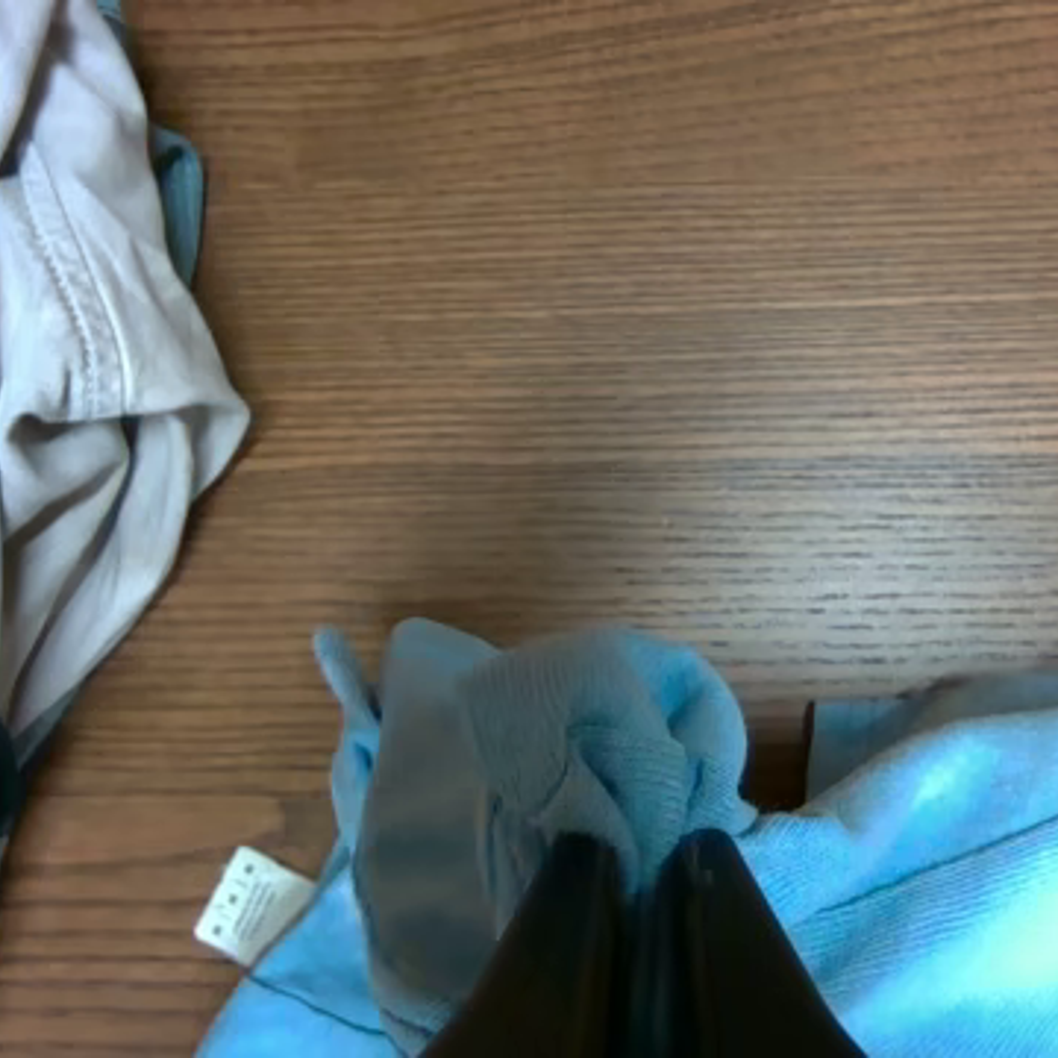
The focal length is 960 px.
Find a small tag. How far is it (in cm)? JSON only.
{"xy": [260, 897], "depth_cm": 24.9}
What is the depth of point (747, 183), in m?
0.271
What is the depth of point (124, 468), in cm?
23.0
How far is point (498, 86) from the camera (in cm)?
27.4
